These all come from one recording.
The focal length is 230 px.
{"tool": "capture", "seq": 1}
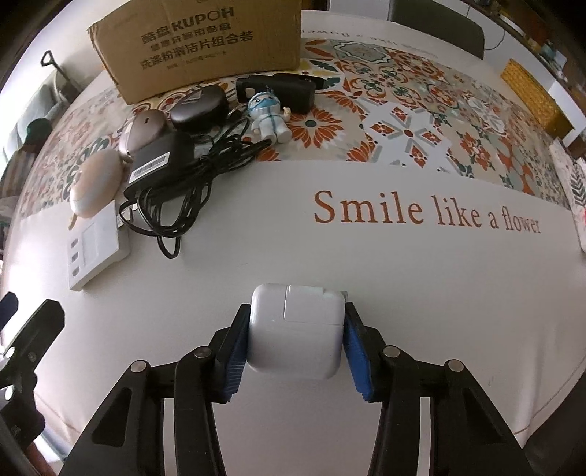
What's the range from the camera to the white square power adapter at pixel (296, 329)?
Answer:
Approx. 94 mm
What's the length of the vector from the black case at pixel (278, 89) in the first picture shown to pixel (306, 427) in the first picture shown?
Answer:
Approx. 247 mm
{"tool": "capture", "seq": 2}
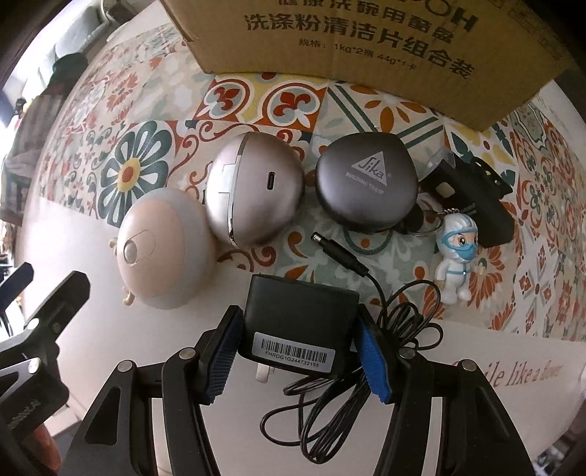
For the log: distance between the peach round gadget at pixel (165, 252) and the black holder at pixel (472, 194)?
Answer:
Approx. 166 mm
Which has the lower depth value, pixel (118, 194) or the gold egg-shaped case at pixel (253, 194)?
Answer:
The gold egg-shaped case at pixel (253, 194)
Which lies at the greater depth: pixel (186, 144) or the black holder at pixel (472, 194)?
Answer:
Pixel (186, 144)
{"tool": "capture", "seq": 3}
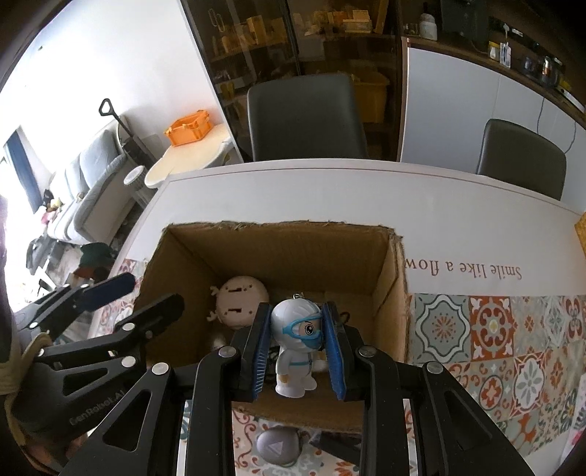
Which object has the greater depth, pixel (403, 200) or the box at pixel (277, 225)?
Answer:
Pixel (403, 200)
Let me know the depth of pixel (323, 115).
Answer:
Approx. 650 mm
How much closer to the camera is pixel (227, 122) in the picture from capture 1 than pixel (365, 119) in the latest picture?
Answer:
736 mm
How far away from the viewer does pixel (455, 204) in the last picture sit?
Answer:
Approx. 348 mm
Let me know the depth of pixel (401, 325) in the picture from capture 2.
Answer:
Approx. 121 mm
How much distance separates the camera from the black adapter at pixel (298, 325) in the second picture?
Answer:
Approx. 96 mm
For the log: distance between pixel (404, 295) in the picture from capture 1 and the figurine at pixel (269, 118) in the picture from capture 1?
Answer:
Approx. 157 mm
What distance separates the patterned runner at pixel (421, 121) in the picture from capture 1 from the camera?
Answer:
Approx. 175 mm
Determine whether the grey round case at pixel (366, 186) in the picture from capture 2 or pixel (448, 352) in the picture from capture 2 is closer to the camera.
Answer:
The grey round case at pixel (366, 186) in the picture from capture 2
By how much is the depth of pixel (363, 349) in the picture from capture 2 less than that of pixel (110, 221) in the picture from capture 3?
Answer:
1314 mm
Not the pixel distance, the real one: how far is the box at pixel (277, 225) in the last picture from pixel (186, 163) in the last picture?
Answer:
Approx. 1190 mm
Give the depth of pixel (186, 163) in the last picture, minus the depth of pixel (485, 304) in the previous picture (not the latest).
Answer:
987 mm
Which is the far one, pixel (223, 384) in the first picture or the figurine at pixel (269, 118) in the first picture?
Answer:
The figurine at pixel (269, 118) in the first picture
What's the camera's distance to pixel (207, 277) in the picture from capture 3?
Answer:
Approx. 298 mm
